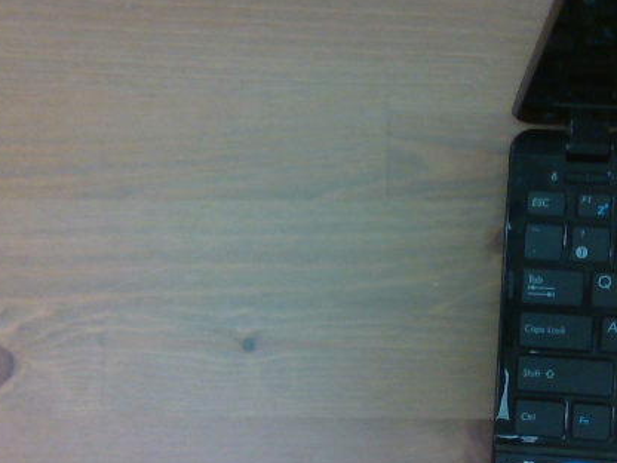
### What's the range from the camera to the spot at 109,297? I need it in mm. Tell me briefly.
The depth of the spot at 109,297 is 377 mm.

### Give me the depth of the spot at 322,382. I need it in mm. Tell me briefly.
From the lens, the spot at 322,382 is about 367 mm away.

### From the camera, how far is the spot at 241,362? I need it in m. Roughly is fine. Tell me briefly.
The spot at 241,362 appears at a camera distance of 0.37 m.

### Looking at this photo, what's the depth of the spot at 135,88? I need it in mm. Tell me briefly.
The distance from the camera to the spot at 135,88 is 379 mm.

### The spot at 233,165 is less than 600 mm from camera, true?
yep

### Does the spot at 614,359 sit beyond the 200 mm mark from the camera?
yep

